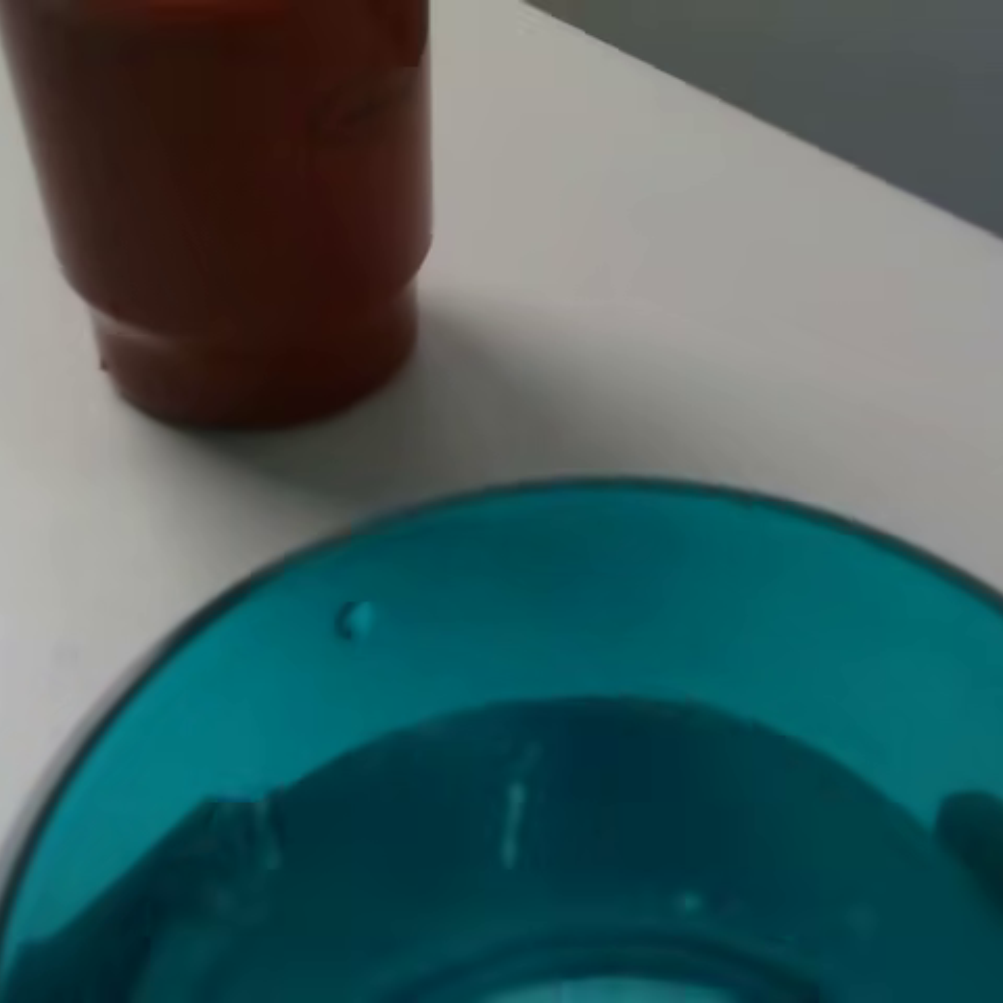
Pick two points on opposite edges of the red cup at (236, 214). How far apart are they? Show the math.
Real span ≈ 7.2 cm
Edges: (47, 214), (431, 214)
Apparent span = 431 − 47 = 384 px
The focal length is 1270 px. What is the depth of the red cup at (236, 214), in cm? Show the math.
Depth = focal length × real span ÷ apparent span = 1270 × 7.2 ÷ 384 = 23.8 cm
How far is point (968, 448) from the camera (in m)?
0.275
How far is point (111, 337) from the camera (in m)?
0.255
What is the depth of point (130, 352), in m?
0.255
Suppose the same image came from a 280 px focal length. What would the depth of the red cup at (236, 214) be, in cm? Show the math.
Depth = focal length × real span ÷ apparent span = 280 × 7.2 ÷ 384 = 5.2 cm
